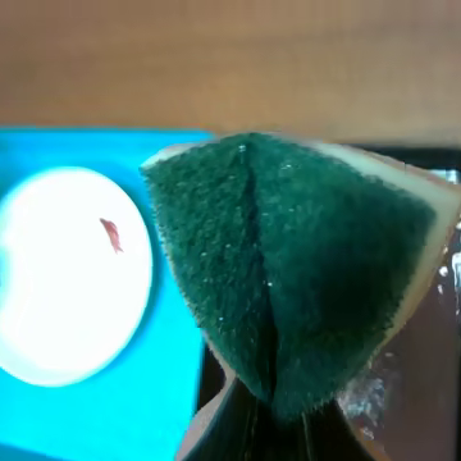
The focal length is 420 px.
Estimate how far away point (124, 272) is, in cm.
36.2
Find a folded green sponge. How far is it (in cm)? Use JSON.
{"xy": [295, 268], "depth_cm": 6.7}
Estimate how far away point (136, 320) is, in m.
0.345
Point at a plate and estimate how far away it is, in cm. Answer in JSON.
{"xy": [64, 277], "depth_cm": 37.9}
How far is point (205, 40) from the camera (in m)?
0.395
